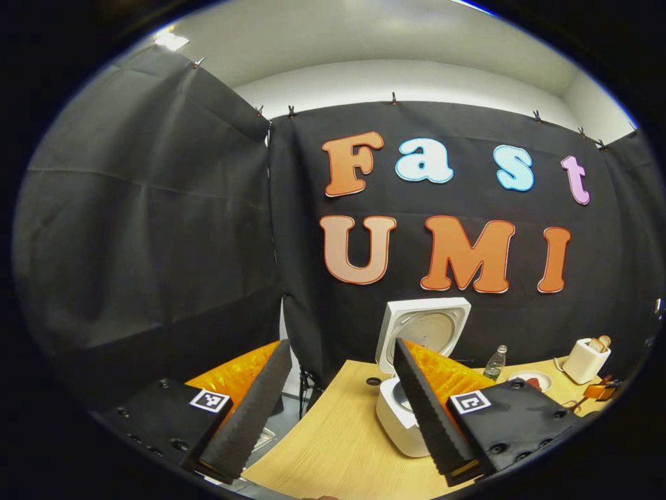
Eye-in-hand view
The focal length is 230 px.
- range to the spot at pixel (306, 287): 100.7 cm
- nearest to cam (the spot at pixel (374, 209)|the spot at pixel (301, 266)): the spot at pixel (374, 209)
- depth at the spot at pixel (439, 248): 73.9 cm
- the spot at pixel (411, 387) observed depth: 9.4 cm
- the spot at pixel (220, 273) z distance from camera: 66.1 cm
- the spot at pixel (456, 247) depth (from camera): 71.5 cm
